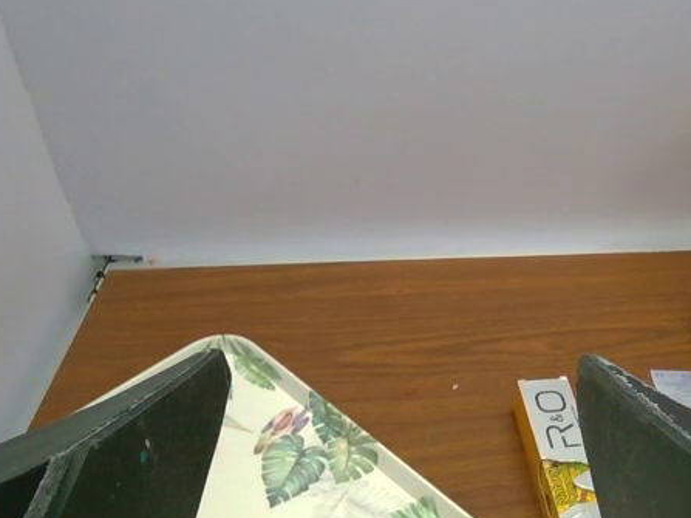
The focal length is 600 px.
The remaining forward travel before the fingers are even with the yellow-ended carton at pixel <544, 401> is 19 centimeters.
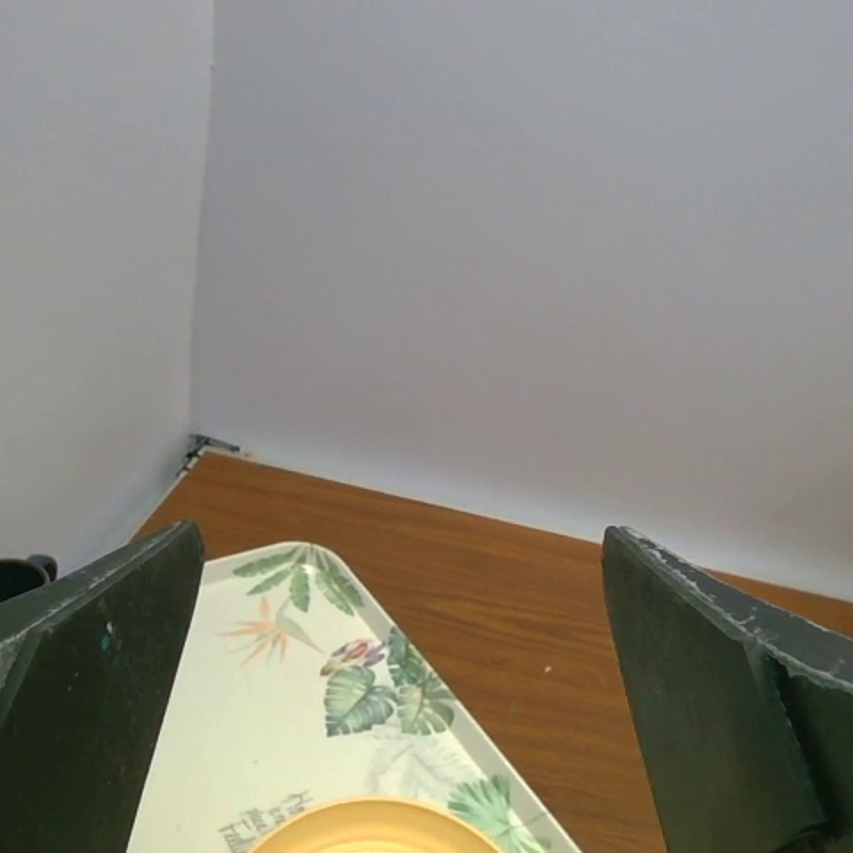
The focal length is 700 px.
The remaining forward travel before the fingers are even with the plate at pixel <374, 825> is 2 centimeters.
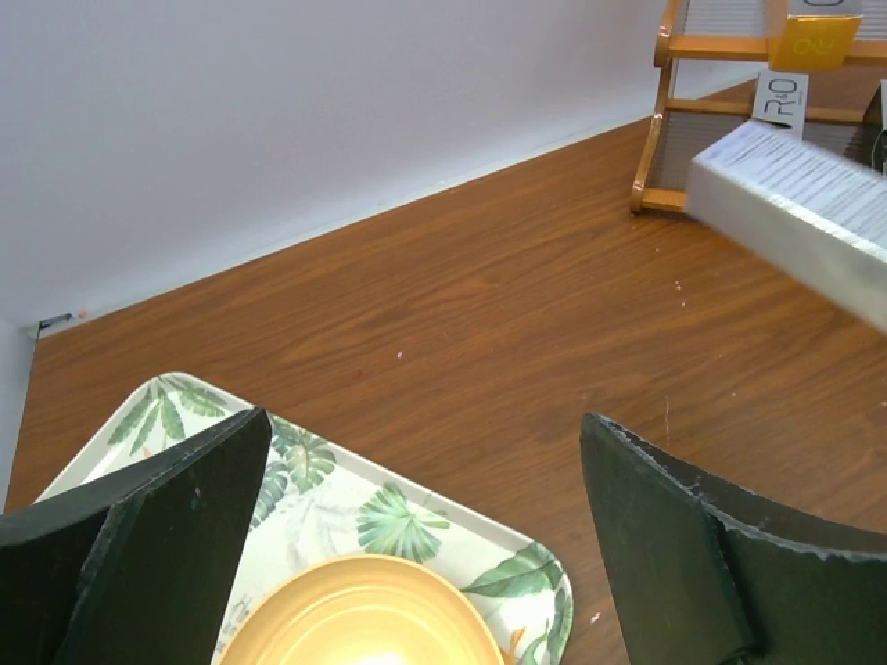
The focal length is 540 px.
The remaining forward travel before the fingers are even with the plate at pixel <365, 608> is 3 centimeters.
